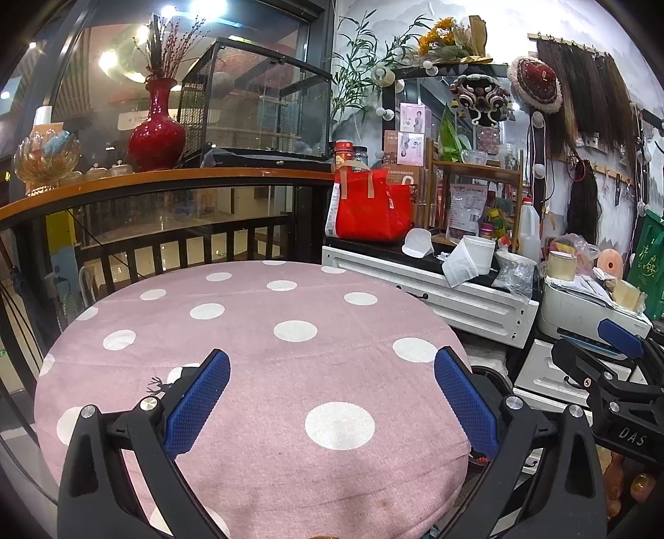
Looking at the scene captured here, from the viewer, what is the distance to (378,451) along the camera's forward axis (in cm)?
20.0

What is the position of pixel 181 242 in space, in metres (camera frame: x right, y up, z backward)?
(-0.751, 0.180, -1.101)

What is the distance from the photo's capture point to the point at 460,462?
0.575 ft

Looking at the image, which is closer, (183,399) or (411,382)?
(183,399)

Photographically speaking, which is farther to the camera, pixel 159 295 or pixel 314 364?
pixel 159 295

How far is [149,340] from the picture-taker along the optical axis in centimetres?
33.0

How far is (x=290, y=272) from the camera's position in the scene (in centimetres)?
69.0

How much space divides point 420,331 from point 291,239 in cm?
127.4

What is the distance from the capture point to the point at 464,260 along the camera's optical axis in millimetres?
642

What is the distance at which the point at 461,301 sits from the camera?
0.674 m

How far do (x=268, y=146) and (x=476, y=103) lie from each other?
0.839m

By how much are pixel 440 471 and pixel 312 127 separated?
1.254m

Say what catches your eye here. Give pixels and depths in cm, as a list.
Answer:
- table (257, 357): 33.5 cm

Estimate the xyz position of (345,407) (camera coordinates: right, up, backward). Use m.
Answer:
(0.013, -0.143, -0.258)

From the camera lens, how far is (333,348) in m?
0.368

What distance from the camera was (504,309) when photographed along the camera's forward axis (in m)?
0.594

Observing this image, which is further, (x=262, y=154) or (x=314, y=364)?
(x=262, y=154)

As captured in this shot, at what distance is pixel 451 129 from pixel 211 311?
3.061ft
